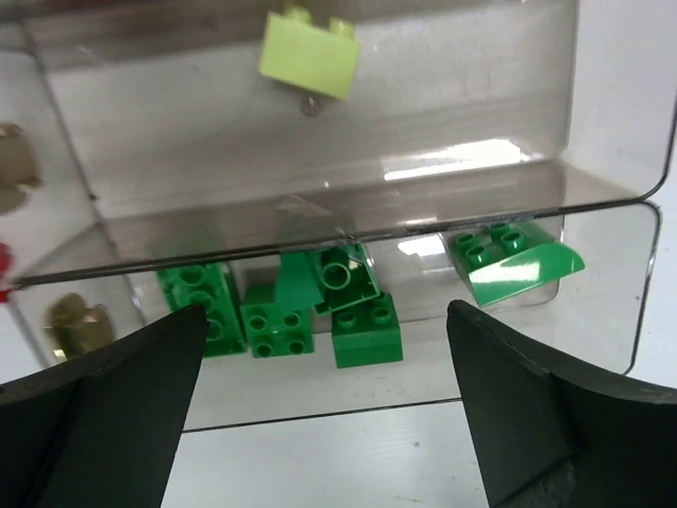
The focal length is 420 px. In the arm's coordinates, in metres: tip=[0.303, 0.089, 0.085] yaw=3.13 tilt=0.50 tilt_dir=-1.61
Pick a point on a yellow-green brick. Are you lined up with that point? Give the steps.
Yellow-green brick: at (304, 55)
Spot straight below the gripper: (327, 274)
Error right in the image ≈ -0.006 m
Error up in the image ≈ 0.085 m
Image right, in the arm's axes = (cos(yaw), sin(yaw)) = (cos(3.13), sin(3.13)) = (-1.000, 0.012)
Image up, in the arm's axes = (-sin(yaw), cos(yaw)) = (-0.012, -1.000)
Move = error right × image right + error up × image up = -0.006 × (-1.000, 0.012) + 0.085 × (-0.012, -1.000) = (0.005, -0.085) m
Goal = tip + move = (0.303, 0.089) + (0.005, -0.085) = (0.308, 0.004) m
Length of the move = √(0.005² + (-0.085)²) = 0.085 m
Lined up (within 0.02 m)? 0.085 ≥ 0.02, so no
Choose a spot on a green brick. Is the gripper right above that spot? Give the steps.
Green brick: at (365, 328)
Spot straight below the gripper: (327, 274)
Error right in the image ≈ 0.016 m
Error up in the image ≈ -0.027 m
Image right, in the arm's axes = (cos(yaw), sin(yaw)) = (cos(3.13), sin(3.13)) = (-1.000, 0.012)
Image up, in the arm's axes = (-sin(yaw), cos(yaw)) = (-0.012, -1.000)
Move = error right × image right + error up × image up = 0.016 × (-1.000, 0.012) + (-0.027) × (-0.012, -1.000) = (-0.016, 0.027) m
Goal = tip + move = (0.303, 0.089) + (-0.016, 0.027) = (0.287, 0.116) m
Length of the move = √((-0.016)² + 0.027²) = 0.031 m
Lined up (within 0.02 m)? 0.031 ≥ 0.02, so no
